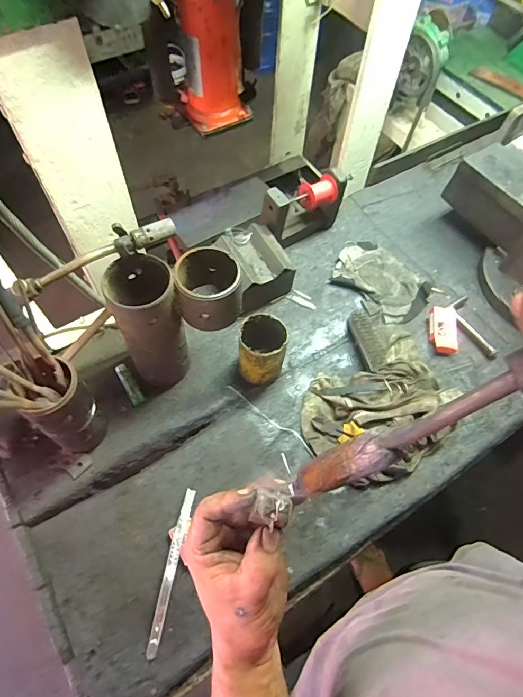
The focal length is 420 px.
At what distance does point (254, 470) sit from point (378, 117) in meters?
0.87

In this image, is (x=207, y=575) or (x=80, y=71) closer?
(x=207, y=575)

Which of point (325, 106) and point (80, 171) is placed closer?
point (80, 171)

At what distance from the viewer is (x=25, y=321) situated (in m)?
0.48

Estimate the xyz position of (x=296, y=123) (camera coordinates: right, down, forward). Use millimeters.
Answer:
(106, -688, 1278)

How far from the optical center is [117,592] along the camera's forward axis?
586 mm

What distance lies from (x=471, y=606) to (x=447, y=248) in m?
0.77

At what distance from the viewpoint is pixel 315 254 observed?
34.48 inches

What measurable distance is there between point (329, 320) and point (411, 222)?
1.159ft

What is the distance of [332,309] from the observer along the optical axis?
817 mm

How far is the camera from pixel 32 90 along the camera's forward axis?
0.56 meters

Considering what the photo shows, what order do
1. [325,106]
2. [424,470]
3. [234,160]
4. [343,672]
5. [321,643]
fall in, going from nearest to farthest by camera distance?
[343,672], [321,643], [424,470], [325,106], [234,160]

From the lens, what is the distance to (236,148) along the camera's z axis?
2191 millimetres

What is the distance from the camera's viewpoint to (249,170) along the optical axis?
2.24 m

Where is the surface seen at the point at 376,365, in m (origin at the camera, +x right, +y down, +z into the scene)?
(0.195, 0.028, 0.709)

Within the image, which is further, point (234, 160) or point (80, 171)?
point (234, 160)

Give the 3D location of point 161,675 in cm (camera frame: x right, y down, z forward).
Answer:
(-12.7, 41.8, 53.4)

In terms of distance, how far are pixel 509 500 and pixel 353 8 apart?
1735 mm

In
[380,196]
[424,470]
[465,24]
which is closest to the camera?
[424,470]

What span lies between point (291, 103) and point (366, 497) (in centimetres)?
110.2

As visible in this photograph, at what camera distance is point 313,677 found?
46.5 cm

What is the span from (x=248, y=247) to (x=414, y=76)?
0.74 metres

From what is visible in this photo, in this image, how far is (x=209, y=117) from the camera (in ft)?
2.85
